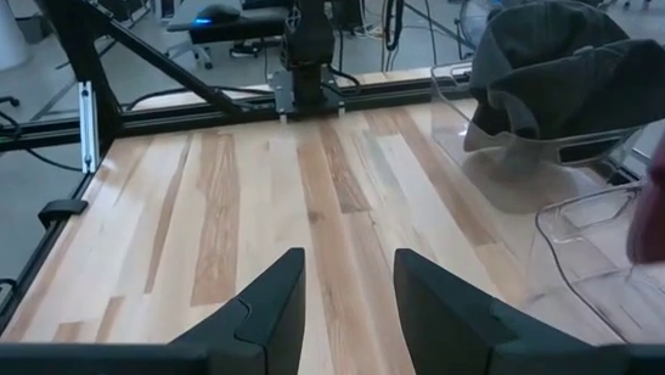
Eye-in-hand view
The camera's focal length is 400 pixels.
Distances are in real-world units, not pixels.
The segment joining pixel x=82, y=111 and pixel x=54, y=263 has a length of 29 cm.
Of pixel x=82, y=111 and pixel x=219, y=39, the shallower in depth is pixel x=82, y=111.
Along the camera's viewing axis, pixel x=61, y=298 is 40 cm out.
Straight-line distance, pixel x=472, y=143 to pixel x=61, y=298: 53 cm.
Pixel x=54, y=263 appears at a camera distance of 44 cm.
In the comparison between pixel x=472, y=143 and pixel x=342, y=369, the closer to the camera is pixel x=342, y=369.
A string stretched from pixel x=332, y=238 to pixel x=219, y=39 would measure 89 cm.
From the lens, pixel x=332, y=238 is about 47 cm away.
